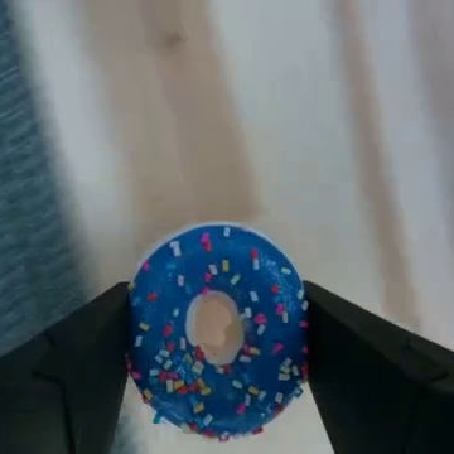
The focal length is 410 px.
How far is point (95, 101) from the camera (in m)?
0.12
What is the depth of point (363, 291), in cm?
12.6
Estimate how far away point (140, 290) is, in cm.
9.0
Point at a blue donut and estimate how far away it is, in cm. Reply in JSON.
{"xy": [217, 329], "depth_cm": 8.9}
